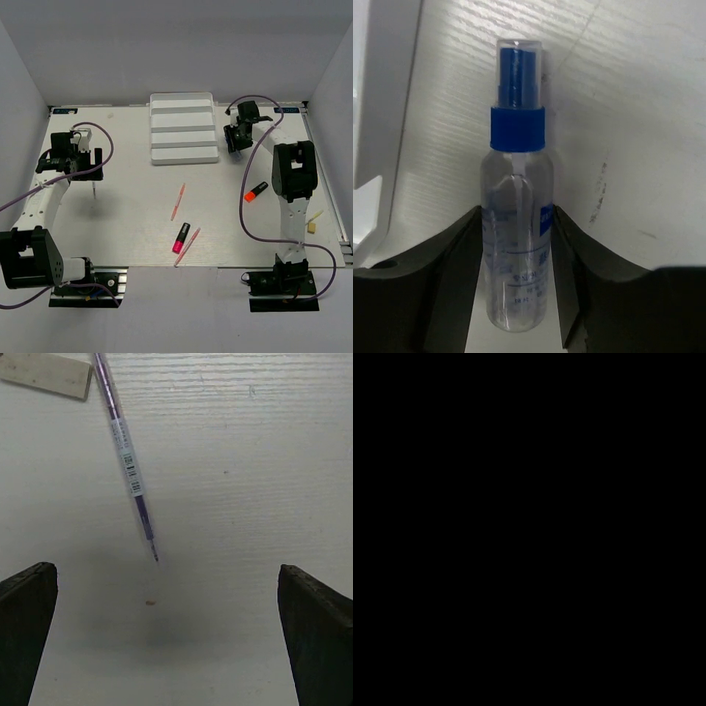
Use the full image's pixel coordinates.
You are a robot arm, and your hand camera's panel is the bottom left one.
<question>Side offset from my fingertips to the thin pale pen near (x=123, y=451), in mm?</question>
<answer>Left: 29 millimeters.</answer>
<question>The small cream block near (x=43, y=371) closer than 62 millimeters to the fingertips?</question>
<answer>No.</answer>
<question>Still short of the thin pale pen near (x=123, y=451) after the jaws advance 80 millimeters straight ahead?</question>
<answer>Yes.</answer>
